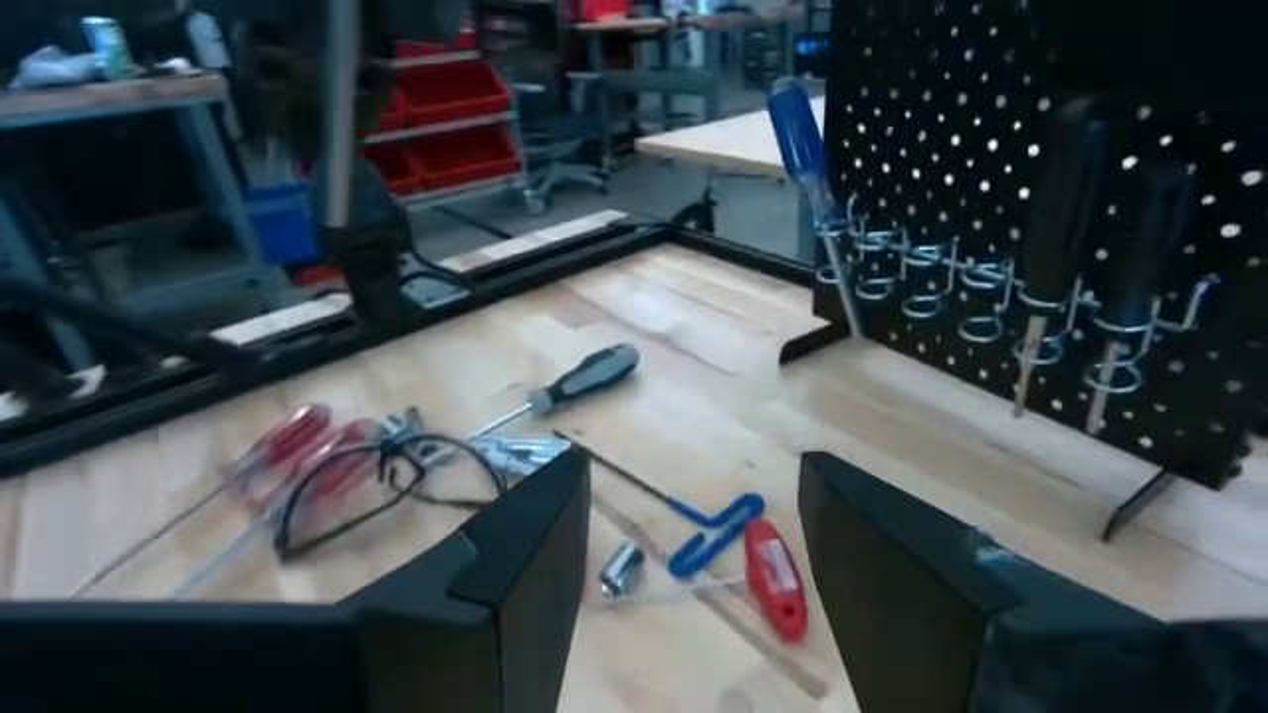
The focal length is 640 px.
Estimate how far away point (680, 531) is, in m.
0.387
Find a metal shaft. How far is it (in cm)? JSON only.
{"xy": [1037, 323], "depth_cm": 36.5}
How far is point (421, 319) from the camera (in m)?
0.668
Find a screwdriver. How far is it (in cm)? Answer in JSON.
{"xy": [1076, 139], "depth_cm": 31.4}
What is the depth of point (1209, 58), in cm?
28.6
